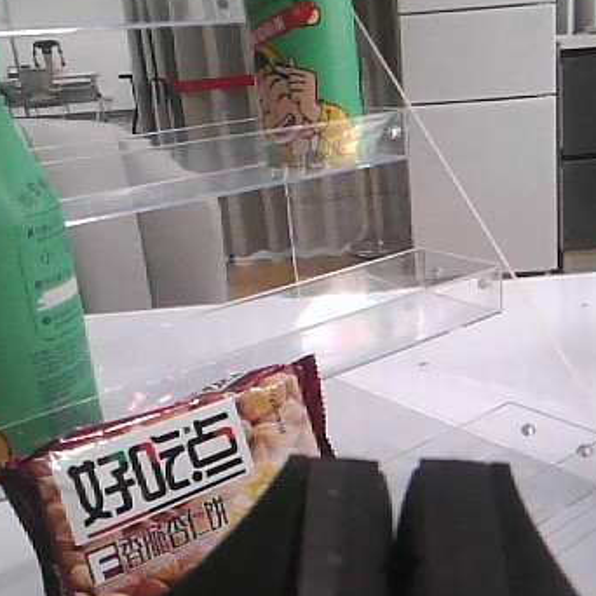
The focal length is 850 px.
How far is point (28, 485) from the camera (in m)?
0.325
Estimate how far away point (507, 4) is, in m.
3.307
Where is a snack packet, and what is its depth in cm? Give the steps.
Pixel: (124, 502)
Endpoints: (39, 556), (325, 427)
Span in pixels = √((325 − 39)² + (556 − 427)²) = 314 px
Real span ≈ 13.1 cm
Distance = focal length × real span ÷ span in pixels = 850 × 13.1 ÷ 314 = 35.5 cm
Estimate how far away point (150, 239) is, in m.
1.653
